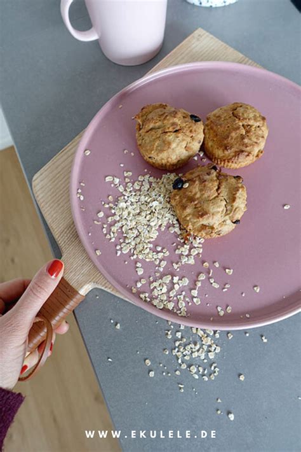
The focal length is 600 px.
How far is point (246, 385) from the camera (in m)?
0.55
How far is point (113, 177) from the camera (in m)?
0.60
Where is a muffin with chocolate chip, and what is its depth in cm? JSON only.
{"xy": [209, 201], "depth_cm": 56.4}
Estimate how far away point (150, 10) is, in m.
0.61
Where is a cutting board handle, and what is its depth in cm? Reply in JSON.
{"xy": [51, 319], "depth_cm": 55.1}
